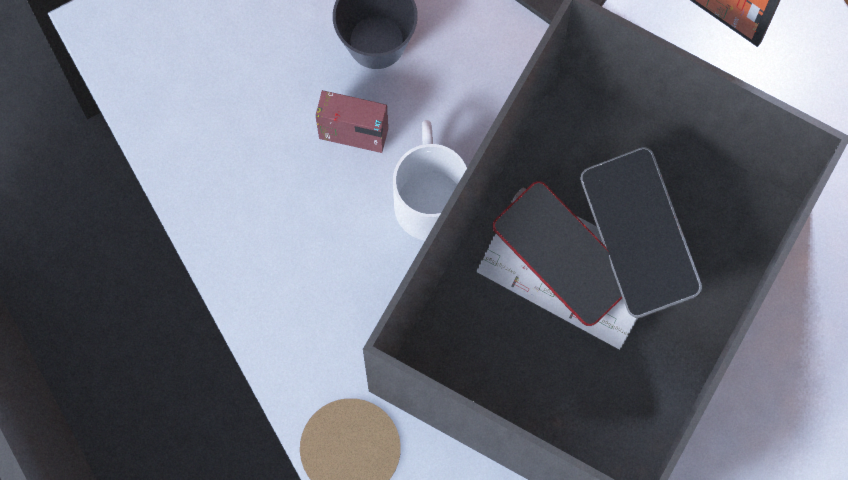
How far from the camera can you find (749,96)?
6.864ft

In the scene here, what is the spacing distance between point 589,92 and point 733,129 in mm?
180

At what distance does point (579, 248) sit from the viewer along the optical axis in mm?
2178

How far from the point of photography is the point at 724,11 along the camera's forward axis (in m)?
2.210

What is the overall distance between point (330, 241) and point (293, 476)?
2.251ft

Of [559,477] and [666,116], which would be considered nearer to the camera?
[559,477]

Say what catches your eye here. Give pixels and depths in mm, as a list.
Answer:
- cup (375, 29): 2323 mm
- box (352, 121): 2216 mm

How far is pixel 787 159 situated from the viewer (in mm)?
2194

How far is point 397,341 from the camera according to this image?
7.172 ft

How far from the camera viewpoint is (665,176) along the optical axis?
228.5 cm

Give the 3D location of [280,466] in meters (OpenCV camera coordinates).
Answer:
(-0.188, 0.296, 2.883)

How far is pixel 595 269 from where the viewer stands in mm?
2177

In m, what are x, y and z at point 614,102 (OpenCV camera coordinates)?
(0.199, -0.144, 2.305)

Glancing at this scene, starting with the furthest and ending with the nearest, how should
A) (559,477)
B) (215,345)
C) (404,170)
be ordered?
(215,345) > (404,170) > (559,477)

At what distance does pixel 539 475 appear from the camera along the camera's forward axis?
7.047 ft

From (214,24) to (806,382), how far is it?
0.720 m

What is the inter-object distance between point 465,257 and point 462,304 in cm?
4.9
